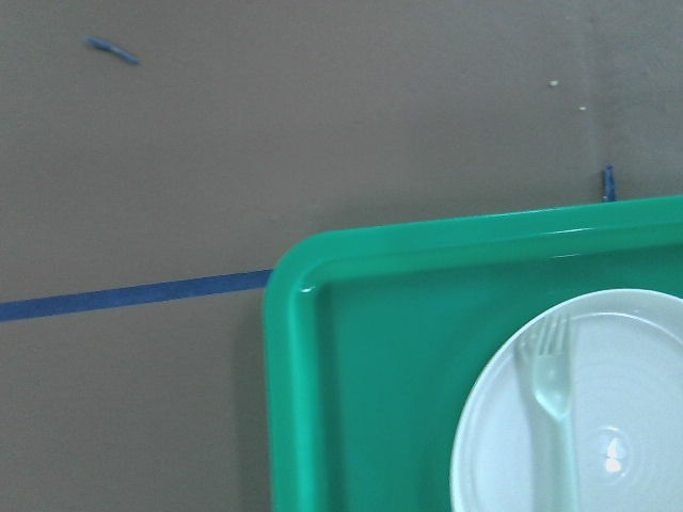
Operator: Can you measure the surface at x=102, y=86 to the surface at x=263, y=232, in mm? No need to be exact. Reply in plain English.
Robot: A straight line from the surface at x=102, y=86 to the surface at x=263, y=232 would be 118 millimetres long.
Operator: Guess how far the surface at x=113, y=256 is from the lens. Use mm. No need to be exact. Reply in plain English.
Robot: The camera sees the surface at x=113, y=256 at a depth of 267 millimetres.
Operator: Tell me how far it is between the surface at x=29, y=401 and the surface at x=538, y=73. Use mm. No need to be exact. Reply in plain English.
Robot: Measured point to point, the surface at x=29, y=401 and the surface at x=538, y=73 are 338 millimetres apart.
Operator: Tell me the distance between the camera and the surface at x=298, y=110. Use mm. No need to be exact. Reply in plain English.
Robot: The surface at x=298, y=110 appears at a camera distance of 278 millimetres.
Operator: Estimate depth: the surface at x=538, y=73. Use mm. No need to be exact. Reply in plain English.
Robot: Along the camera's viewing axis, the surface at x=538, y=73 is 292 millimetres out.
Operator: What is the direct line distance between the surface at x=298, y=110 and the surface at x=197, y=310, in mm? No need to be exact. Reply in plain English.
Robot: A string stretched from the surface at x=298, y=110 to the surface at x=197, y=310 would measure 124 millimetres.
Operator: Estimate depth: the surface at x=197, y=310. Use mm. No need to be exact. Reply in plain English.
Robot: The camera sees the surface at x=197, y=310 at a depth of 268 millimetres.
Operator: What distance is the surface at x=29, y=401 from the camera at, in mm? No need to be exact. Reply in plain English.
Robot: The surface at x=29, y=401 appears at a camera distance of 260 millimetres.
